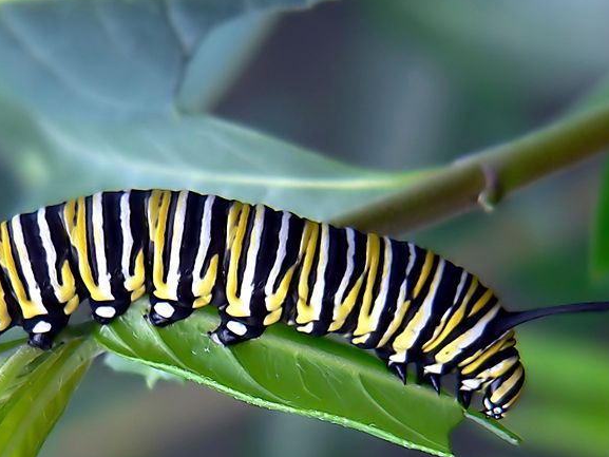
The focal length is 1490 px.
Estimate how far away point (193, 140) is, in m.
0.123
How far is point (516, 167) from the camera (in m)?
0.100
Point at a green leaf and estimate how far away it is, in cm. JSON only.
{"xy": [296, 377], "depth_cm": 9.9}
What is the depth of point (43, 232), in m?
0.115
